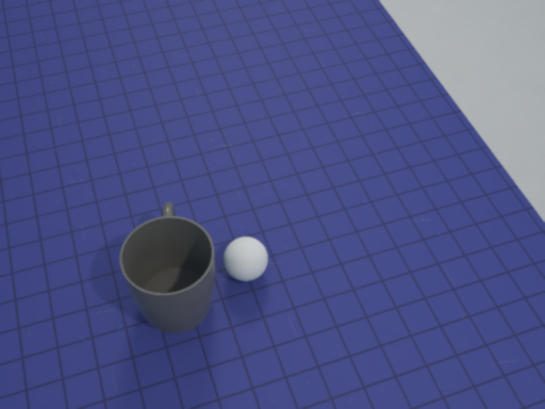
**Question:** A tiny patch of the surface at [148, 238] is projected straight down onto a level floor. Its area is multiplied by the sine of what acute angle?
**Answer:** 2 deg

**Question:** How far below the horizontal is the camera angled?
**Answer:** 53 deg

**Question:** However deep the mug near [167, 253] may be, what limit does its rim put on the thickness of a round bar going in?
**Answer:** 77 millimeters

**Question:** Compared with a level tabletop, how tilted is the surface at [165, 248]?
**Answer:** 85 deg

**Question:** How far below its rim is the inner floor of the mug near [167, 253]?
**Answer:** 76 millimeters

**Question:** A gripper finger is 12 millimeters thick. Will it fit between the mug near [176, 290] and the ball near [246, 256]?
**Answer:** Yes

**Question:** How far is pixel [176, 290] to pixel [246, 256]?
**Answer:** 77 millimeters

